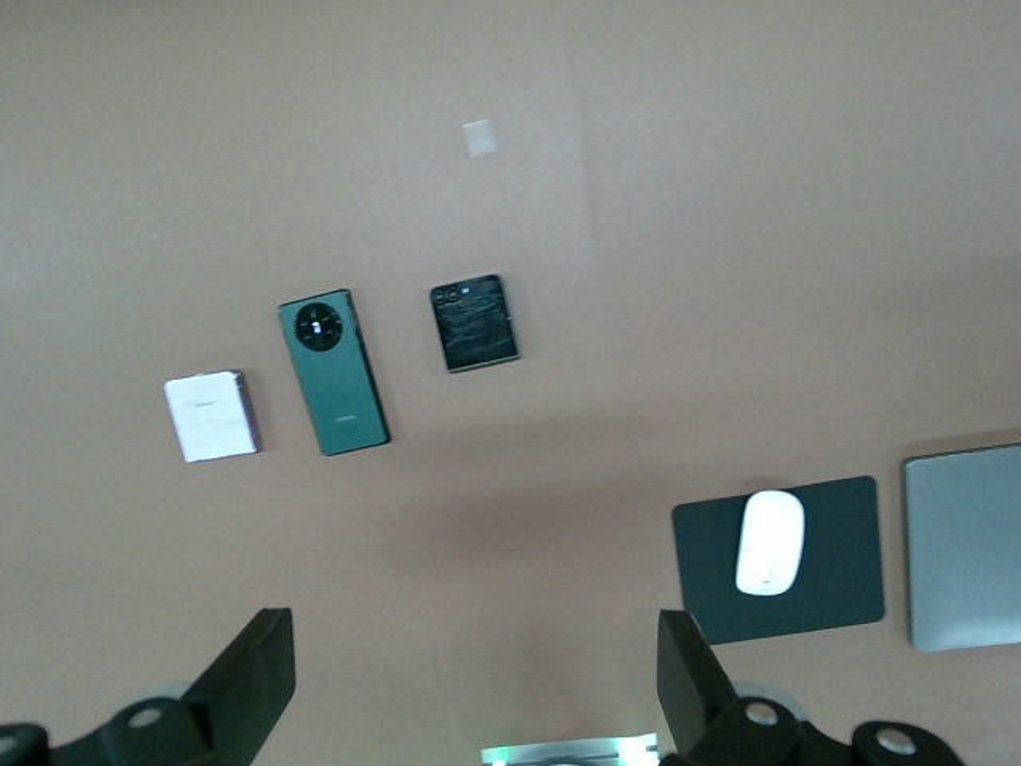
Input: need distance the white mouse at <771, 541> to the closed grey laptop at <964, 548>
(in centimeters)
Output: 20.0 cm
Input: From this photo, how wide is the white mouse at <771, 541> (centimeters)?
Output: 6.3 cm
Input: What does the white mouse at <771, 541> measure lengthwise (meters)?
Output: 0.112 m
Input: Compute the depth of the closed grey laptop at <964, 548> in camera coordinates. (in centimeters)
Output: 62.1 cm
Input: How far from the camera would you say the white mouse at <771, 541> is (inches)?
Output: 24.2 in
